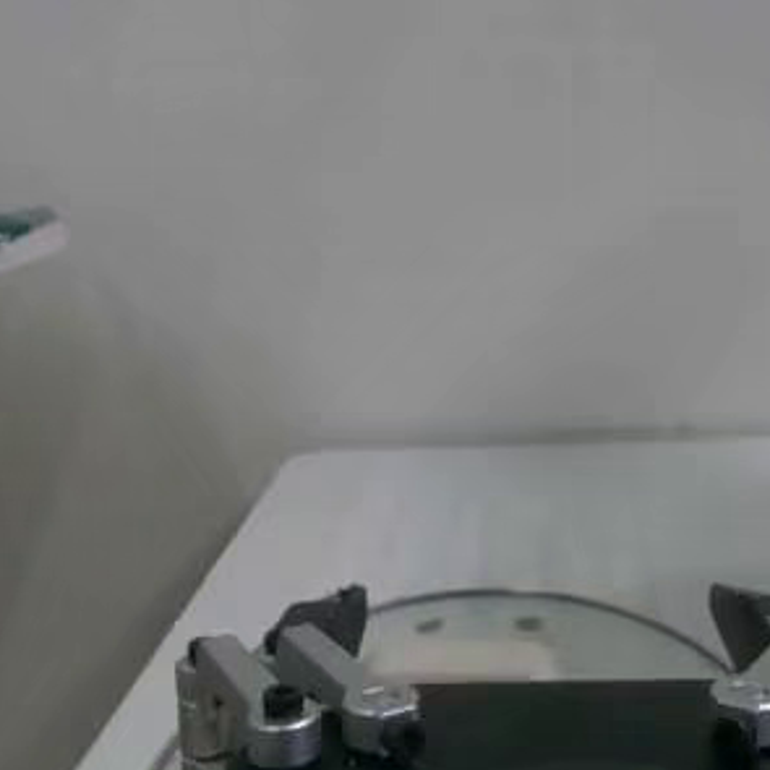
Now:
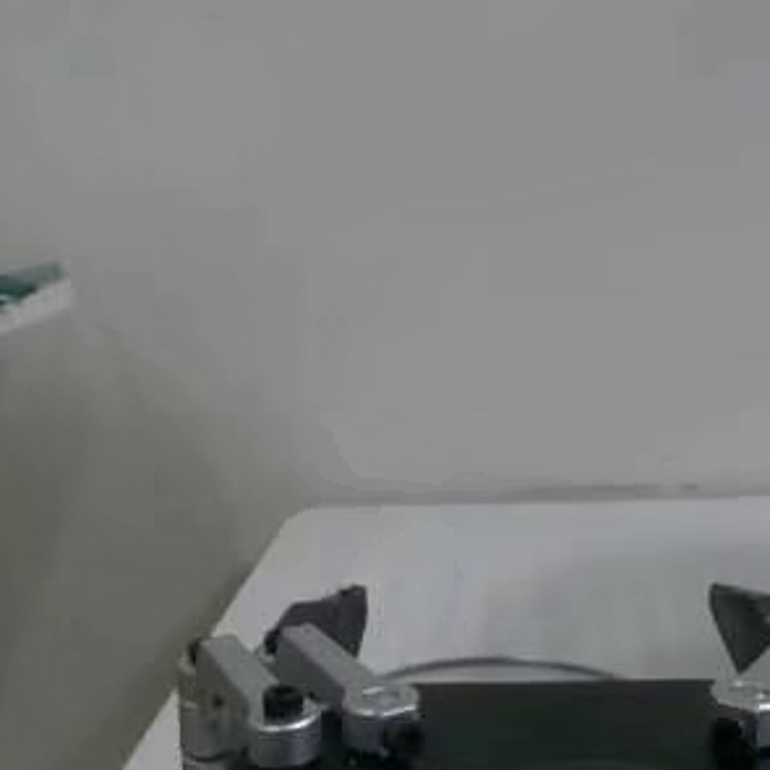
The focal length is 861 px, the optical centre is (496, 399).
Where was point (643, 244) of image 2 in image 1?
[639, 185]
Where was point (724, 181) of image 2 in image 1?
[720, 120]
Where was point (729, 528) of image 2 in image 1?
[723, 469]
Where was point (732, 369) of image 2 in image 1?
[727, 311]
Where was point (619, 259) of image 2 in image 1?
[615, 201]
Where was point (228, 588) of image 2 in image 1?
[227, 527]
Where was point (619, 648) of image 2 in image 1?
[614, 582]
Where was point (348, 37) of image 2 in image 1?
out of view
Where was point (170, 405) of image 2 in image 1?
[167, 351]
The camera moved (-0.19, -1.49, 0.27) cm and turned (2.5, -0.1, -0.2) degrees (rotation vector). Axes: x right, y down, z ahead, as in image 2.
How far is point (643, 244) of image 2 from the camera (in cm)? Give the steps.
Match in image 1: (639, 185)
Lens distortion: small
With the camera's turn undone = (639, 185) rotated by (-2.5, 0.1, 0.2) degrees = (640, 225)
Shift in y = 225 - 244 = -19 px
Pixels from centre = 225 - 399 = -174 px
Depth = (focal length * move down - pixels from centre * move ahead) / shift = (861 * (-1.49) - (-174) * 0.27) / (-19) = (-1282.89 - (-46.98)) / (-19) = -1235.91 / (-19) = 65.0 cm
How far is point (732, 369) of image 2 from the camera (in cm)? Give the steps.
Match in image 1: (727, 311)
Lens distortion: small
With the camera's turn undone = (727, 311) rotated by (-2.5, 0.1, 0.2) degrees = (728, 350)
Shift in y = 350 - 369 = -19 px
Pixels from centre = 350 - 399 = -49 px
Depth = (focal length * move down - pixels from centre * move ahead) / shift = (861 * (-1.49) - (-49) * 0.27) / (-19) = (-1282.89 - (-13.23)) / (-19) = -1269.66 / (-19) = 66.8 cm
